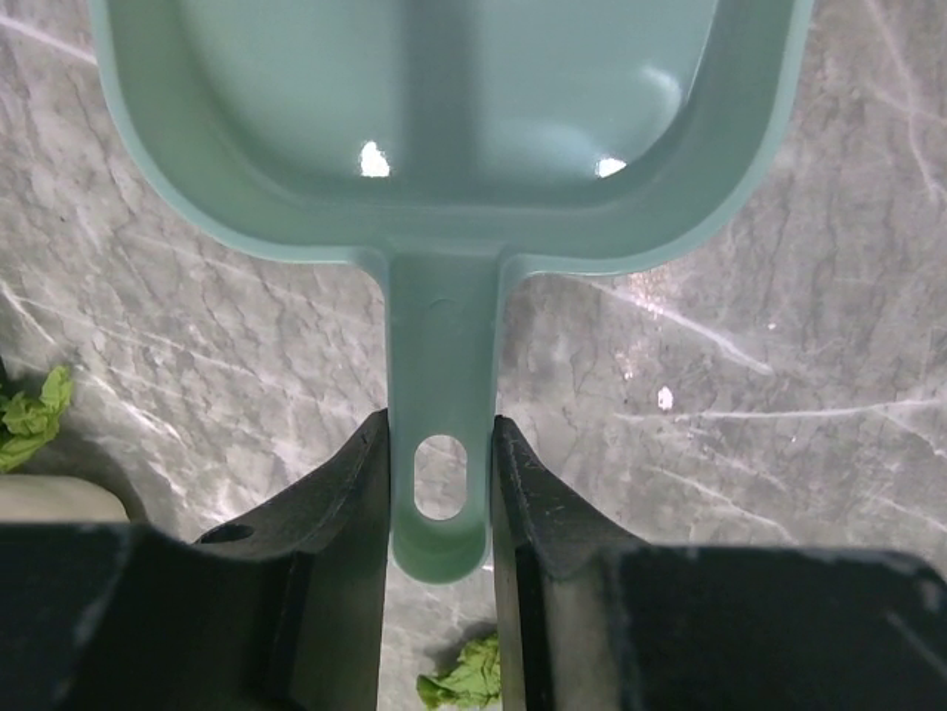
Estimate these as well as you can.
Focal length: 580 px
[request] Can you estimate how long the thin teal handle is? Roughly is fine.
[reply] Approx. 8 cm
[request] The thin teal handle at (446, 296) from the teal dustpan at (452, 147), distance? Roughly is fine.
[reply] Approx. 4 cm
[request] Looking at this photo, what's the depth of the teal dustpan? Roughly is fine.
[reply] Approx. 14 cm
